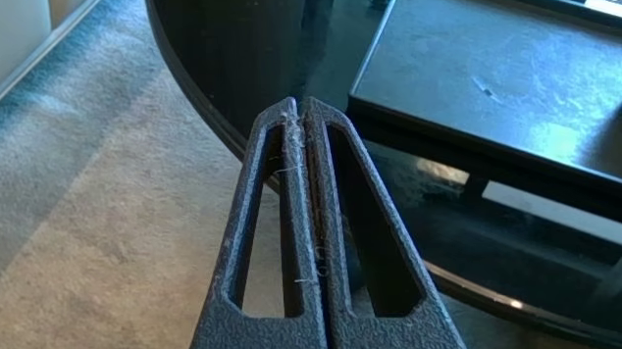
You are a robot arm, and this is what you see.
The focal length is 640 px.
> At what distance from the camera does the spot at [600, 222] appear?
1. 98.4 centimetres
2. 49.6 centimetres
2
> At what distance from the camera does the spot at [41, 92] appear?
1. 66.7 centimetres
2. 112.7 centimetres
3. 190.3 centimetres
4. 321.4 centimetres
2
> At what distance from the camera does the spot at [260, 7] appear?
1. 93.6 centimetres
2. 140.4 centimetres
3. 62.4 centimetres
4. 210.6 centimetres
3
